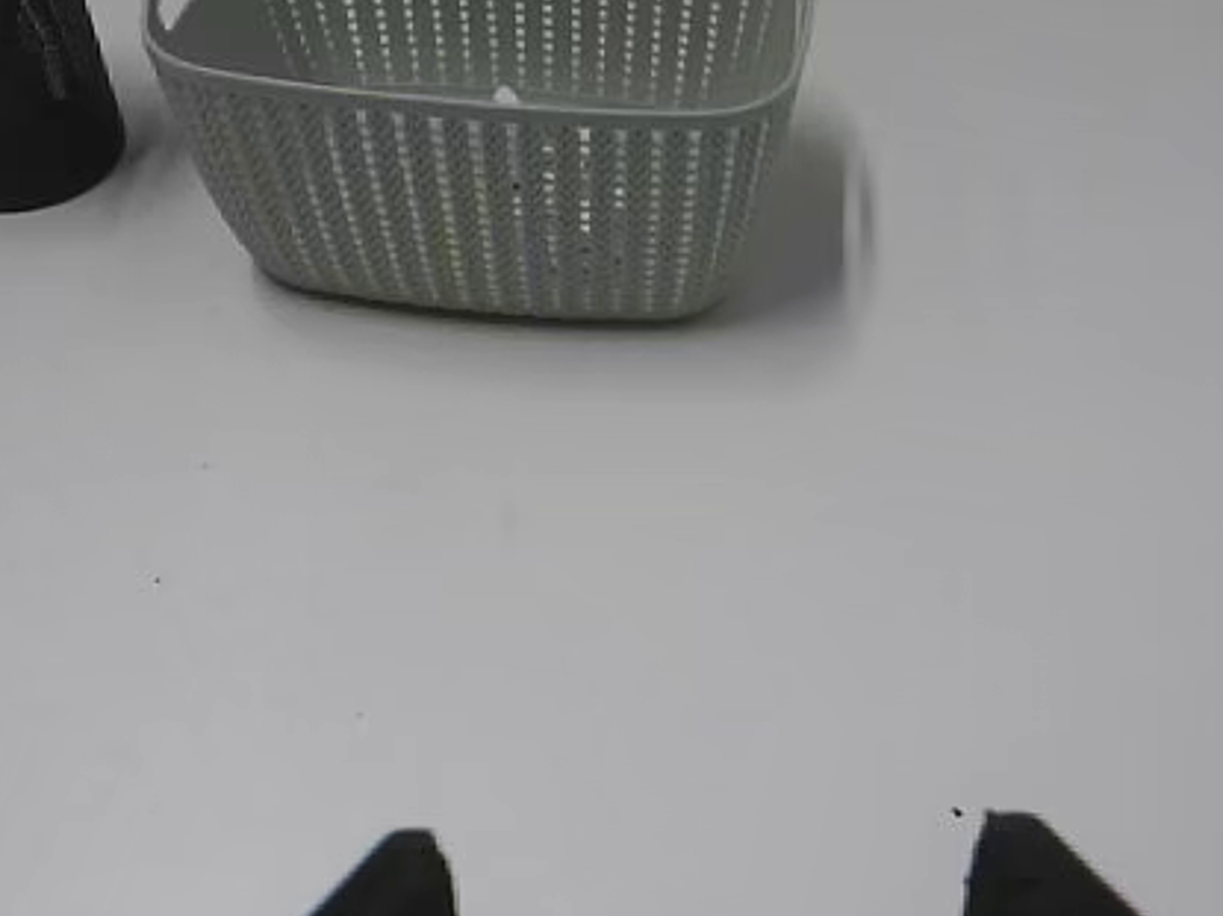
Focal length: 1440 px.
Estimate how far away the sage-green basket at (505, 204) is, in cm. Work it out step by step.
True size ≈ 17.6 cm
Edges: (195, 153), (776, 153)
Size in pixels = 776 - 195 = 581 px
Depth = focal length × true size / size in pixels = 1440 × 17.6 / 581 = 43.6 cm
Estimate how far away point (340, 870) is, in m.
0.36
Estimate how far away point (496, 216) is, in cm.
44.4
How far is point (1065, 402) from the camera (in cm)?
47.0
